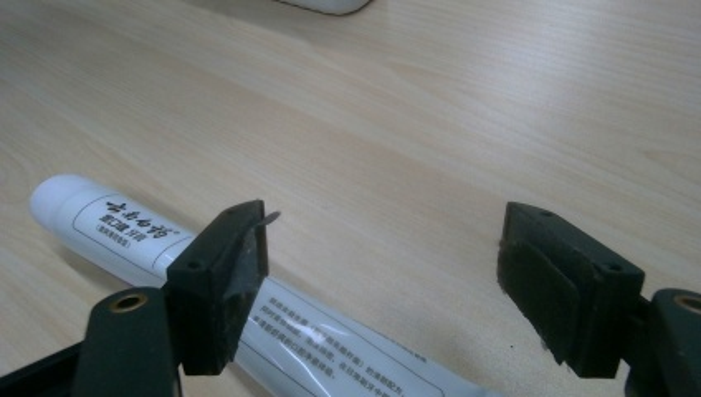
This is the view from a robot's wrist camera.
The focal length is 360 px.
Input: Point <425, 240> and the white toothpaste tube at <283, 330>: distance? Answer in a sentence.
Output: The distance is about 7.6 cm.
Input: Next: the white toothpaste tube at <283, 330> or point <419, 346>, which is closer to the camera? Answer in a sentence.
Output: The white toothpaste tube at <283, 330> is in front.
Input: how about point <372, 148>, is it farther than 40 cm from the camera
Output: no
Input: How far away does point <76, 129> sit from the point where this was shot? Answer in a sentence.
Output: The depth is 22.1 cm.
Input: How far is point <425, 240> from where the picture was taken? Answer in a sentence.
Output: That's 16.1 cm.
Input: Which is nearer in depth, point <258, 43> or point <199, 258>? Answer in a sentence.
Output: Point <199, 258> is closer to the camera.
